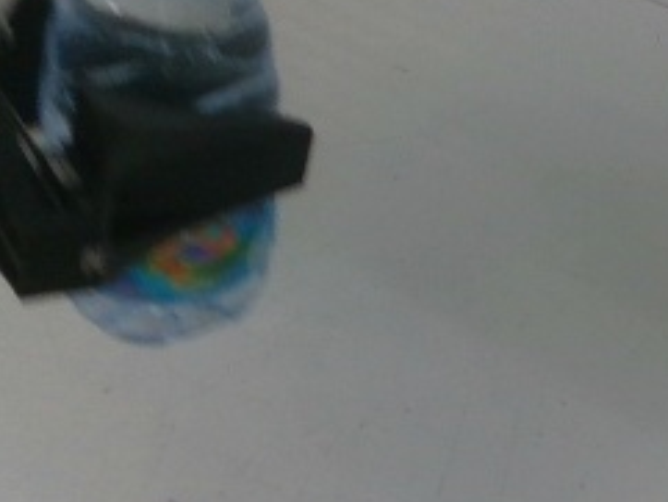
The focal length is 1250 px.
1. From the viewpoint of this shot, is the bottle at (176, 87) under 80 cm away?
Yes
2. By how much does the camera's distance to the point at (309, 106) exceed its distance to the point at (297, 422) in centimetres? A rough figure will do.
About 12 cm
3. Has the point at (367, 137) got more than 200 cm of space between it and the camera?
No
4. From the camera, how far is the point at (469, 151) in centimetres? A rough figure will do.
About 62 cm
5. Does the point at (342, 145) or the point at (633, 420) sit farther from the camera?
The point at (342, 145)
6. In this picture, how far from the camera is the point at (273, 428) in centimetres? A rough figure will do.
About 54 cm
